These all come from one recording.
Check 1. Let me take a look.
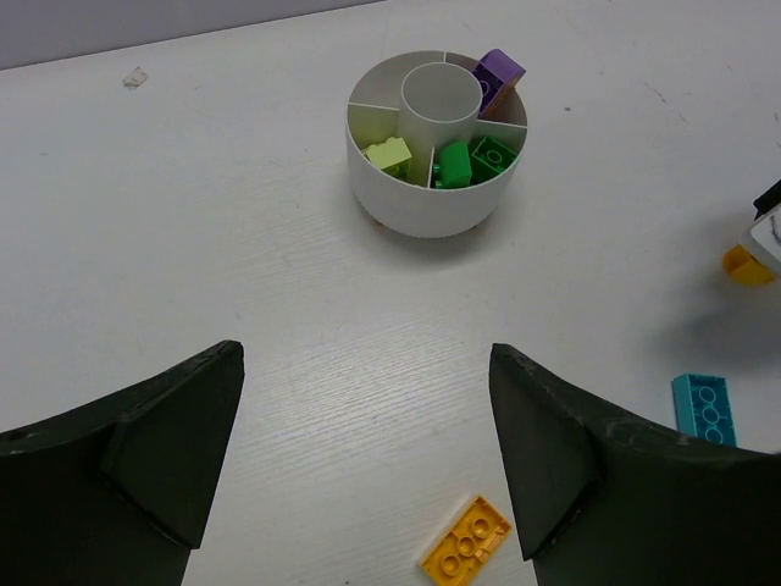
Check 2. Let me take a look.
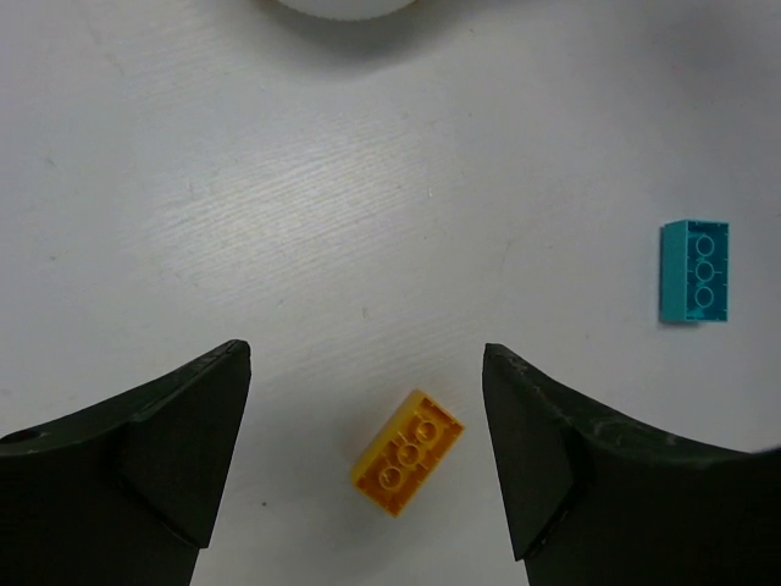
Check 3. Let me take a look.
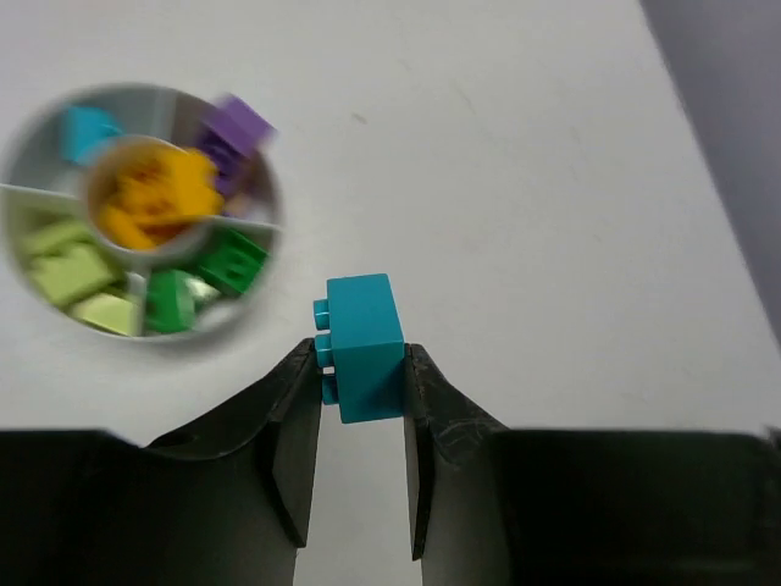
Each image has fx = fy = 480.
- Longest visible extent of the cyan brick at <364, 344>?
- roughly 0.045 m
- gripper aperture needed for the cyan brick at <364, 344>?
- roughly 0.024 m
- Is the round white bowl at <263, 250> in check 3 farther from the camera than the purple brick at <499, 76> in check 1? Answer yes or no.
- no
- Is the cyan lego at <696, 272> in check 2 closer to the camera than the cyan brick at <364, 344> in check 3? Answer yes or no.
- no
